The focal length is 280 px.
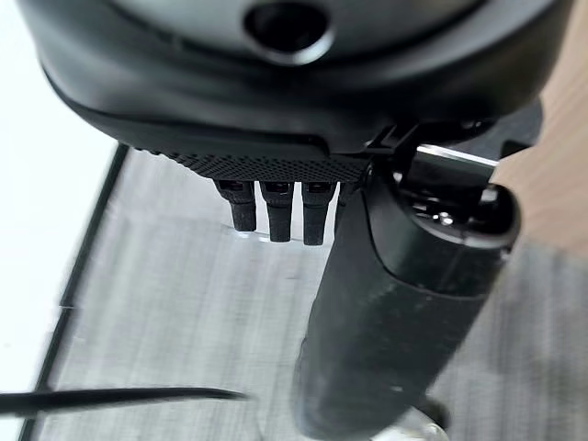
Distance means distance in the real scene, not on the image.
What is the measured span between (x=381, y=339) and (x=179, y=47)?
74 millimetres

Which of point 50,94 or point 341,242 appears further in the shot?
point 50,94

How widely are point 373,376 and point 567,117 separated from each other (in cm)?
27.1

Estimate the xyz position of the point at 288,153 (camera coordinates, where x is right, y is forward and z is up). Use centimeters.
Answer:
(-0.4, 6.5, 1.8)

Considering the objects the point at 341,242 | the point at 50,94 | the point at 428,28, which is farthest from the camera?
the point at 50,94

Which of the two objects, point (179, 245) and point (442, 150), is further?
point (179, 245)

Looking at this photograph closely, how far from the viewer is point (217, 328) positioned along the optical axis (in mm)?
520

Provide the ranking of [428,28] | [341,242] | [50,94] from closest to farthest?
1. [428,28]
2. [341,242]
3. [50,94]

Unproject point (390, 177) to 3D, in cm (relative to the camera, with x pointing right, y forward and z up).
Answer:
(1.8, 6.1, 1.2)

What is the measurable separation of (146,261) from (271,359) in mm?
329

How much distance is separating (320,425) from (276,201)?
0.093 metres

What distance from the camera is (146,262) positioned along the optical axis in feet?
1.895

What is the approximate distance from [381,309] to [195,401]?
1.820 ft

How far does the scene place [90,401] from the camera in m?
0.094

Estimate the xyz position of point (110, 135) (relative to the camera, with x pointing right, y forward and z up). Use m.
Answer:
(-0.046, 0.066, 0.023)

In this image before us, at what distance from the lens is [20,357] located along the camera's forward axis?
48.6cm

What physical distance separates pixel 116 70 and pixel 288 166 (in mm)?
39

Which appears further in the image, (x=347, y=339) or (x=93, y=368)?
(x=93, y=368)

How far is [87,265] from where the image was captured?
57.4cm

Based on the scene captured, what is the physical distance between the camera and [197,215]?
1.914ft

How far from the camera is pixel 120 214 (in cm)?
61.3

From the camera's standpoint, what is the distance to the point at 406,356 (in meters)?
0.073

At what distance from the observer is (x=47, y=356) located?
52.5 cm
